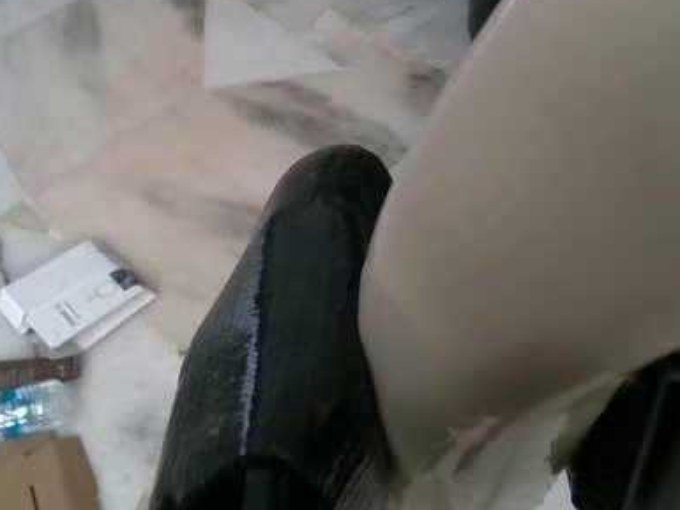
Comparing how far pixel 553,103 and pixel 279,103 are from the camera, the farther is pixel 279,103.
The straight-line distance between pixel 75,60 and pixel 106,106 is 11.7 centimeters.
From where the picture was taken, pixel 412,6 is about 117.1 centimeters away.
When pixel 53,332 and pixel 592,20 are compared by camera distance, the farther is pixel 53,332.
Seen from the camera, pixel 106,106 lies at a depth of 104.6 centimeters.
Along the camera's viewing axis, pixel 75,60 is 109.4 centimeters out.
